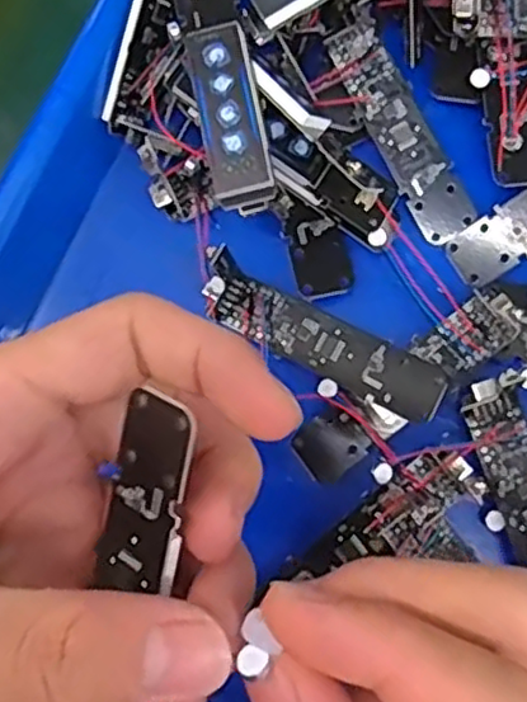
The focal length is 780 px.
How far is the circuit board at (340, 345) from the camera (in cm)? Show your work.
Edges: (208, 273), (441, 404)
Actual size ≈ 8.3 cm
Size in the image = √((441 − 208)² + (404 − 273)²) = 267 px
Distance from the camera = focal length × actual size / size in the image = 780 × 8.3 / 267 = 24.2 cm
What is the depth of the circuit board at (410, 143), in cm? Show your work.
Edges: (341, 29), (456, 236)
Actual size ≈ 7.9 cm
Size in the image = √((456 − 341)² + (236 − 29)²) = 237 px
Distance from the camera = focal length × actual size / size in the image = 780 × 7.9 / 237 = 26.0 cm
